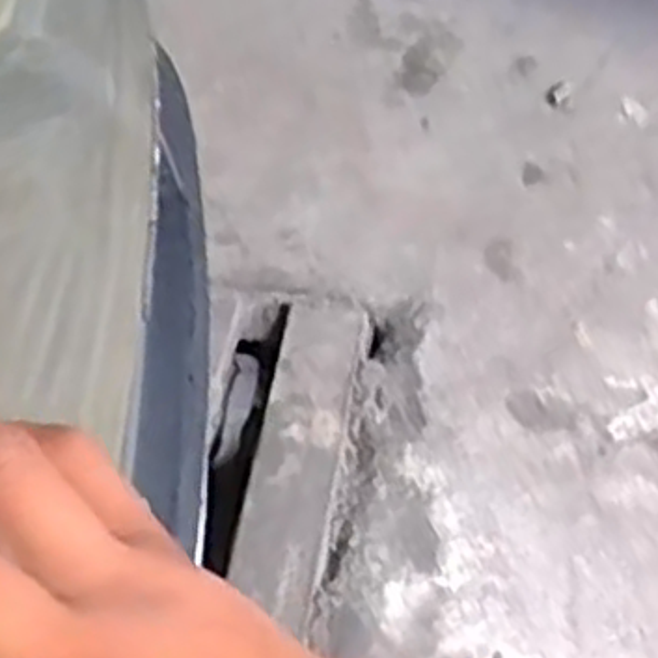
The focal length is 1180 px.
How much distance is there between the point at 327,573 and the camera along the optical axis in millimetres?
1383

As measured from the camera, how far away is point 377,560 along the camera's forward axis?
1394 mm

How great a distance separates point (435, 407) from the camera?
151.3 cm

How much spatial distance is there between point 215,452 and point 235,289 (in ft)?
0.840

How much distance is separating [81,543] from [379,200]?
149.9cm

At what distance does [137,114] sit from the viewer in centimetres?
67.0

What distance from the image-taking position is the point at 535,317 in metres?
1.582

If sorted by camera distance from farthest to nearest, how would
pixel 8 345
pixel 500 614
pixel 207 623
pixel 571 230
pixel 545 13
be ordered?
pixel 545 13
pixel 571 230
pixel 500 614
pixel 8 345
pixel 207 623

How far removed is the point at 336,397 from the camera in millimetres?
1513

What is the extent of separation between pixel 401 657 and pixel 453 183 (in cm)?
69.1

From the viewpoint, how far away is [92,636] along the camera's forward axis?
19.8cm

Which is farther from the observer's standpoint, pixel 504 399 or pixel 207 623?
pixel 504 399

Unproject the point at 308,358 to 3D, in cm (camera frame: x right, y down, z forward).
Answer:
(-2.8, 4.0, 154.4)

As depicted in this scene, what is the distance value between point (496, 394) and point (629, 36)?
65.7cm

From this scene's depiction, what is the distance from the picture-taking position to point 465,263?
163.4 centimetres

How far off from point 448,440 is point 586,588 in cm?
23.7

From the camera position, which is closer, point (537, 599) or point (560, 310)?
point (537, 599)

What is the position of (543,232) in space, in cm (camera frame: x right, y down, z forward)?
(29.4, -13.3, 166.5)

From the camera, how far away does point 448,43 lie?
6.031ft

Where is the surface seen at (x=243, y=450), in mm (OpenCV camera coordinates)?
(-108, 152, 1468)

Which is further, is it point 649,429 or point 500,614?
point 649,429

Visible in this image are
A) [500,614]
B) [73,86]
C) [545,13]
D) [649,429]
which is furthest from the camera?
[545,13]

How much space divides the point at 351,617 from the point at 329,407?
280 millimetres
